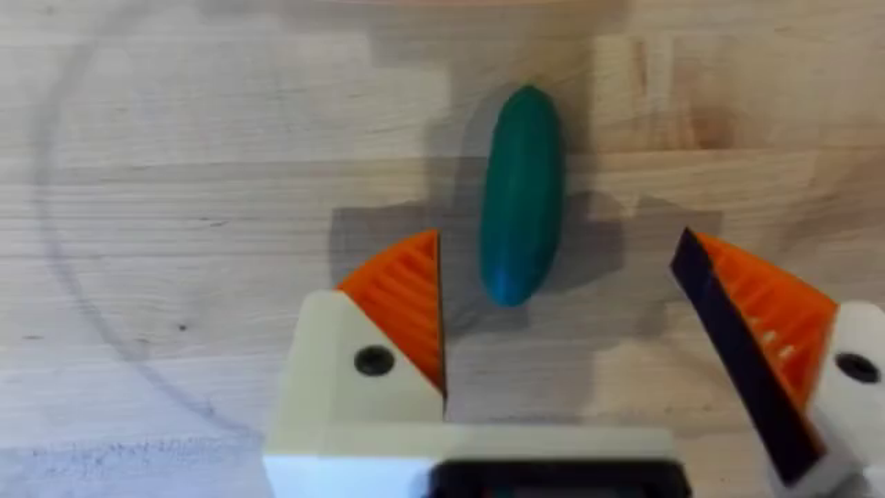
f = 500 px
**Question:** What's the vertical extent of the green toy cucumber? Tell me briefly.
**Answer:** It's 35 mm tall.

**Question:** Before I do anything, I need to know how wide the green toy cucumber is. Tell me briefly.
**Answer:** Maybe 28 mm.

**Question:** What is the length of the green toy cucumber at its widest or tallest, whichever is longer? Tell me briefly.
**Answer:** 81 mm end to end.

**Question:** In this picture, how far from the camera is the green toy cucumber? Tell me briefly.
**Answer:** The depth is 182 mm.

